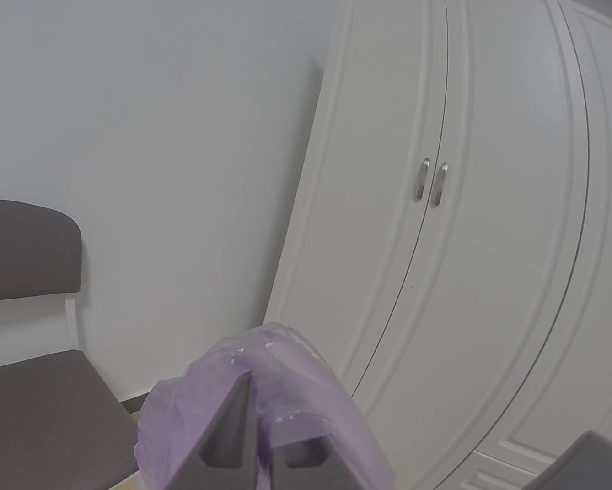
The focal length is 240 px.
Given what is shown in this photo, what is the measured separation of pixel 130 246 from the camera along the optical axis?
537 mm

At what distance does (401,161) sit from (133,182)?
711 millimetres

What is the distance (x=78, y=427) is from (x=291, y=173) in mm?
1120

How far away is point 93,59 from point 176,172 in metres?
0.377

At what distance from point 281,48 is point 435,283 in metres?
0.984

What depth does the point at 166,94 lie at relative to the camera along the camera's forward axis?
0.498 m

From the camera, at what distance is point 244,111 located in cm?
74.1

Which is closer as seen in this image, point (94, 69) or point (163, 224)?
point (94, 69)

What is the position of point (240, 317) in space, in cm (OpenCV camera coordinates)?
(-30.4, 34.4, 106.1)

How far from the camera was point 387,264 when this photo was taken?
2.070ft

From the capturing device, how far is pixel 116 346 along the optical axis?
1.828ft

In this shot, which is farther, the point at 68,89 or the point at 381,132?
the point at 381,132

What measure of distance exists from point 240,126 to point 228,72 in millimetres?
188

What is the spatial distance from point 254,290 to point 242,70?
91.1 centimetres

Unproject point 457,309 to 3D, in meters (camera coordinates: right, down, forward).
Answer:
(0.379, 0.153, 0.536)

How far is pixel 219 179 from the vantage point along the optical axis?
29.14 inches

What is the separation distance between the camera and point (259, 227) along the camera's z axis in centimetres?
99.1

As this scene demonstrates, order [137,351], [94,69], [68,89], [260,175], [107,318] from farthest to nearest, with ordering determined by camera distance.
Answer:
[260,175] > [137,351] > [107,318] > [94,69] > [68,89]

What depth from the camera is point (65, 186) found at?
1.158ft

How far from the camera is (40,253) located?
29.9cm

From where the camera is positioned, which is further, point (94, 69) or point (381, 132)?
point (381, 132)

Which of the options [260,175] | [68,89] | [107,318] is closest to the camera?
[68,89]

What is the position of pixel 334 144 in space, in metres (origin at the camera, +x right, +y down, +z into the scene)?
(0.094, -0.307, 0.710)
